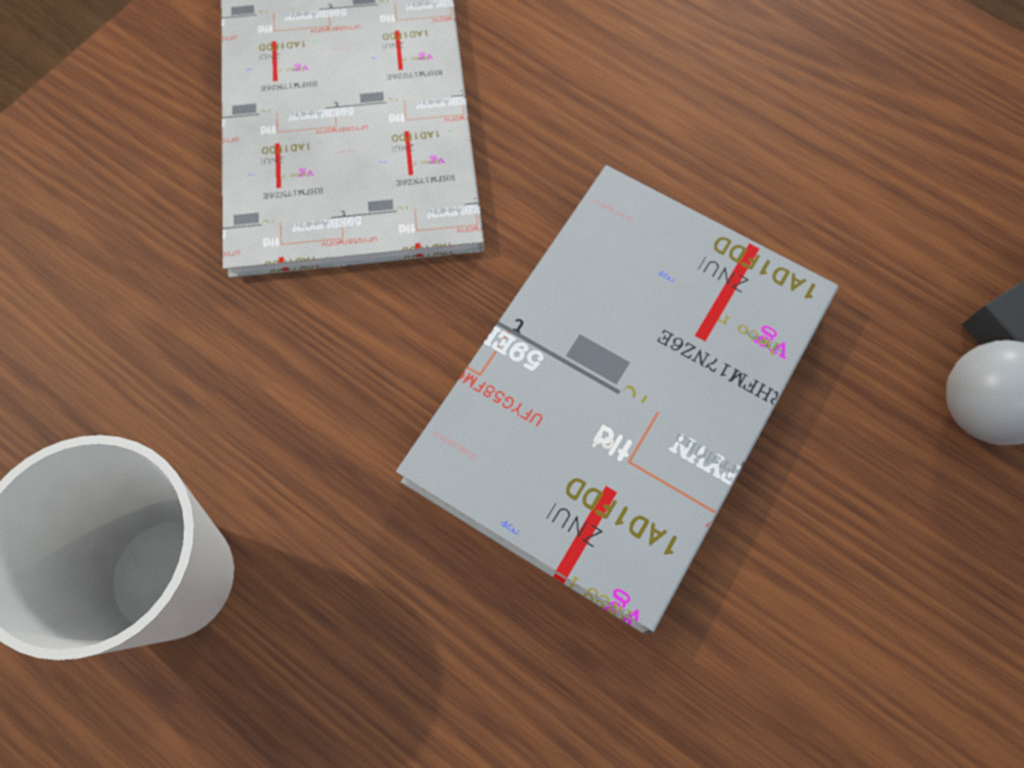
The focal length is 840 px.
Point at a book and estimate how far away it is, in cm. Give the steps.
Location: (620, 396)
Endpoints: (495, 327), (744, 461)
Size in pixels = √((744 − 495)² + (461 − 327)²) = 283 px
Real size ≈ 12.5 cm
Distance = focal length × real size ÷ size in pixels = 840 × 12.5 ÷ 283 = 37.1 cm
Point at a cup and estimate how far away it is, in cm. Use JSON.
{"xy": [104, 552], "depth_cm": 35.4}
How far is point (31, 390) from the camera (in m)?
0.395
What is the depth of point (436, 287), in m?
0.417
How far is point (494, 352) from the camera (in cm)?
38.4
